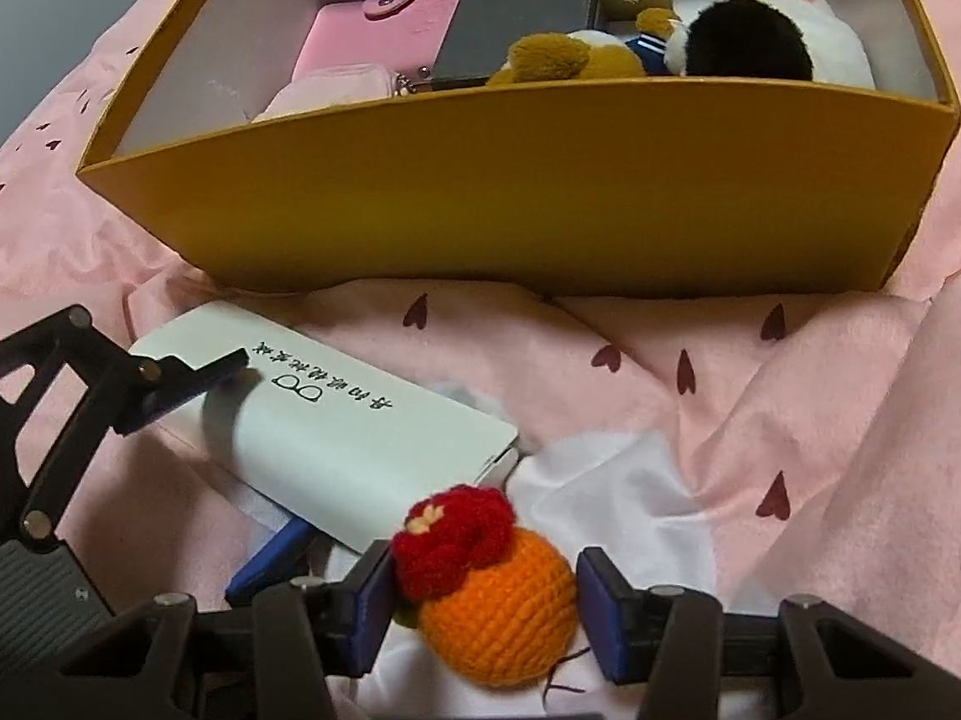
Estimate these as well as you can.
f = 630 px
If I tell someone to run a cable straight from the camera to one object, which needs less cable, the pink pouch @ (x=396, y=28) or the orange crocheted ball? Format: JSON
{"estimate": "the orange crocheted ball"}
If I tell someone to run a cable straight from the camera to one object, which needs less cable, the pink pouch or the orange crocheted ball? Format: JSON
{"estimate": "the orange crocheted ball"}
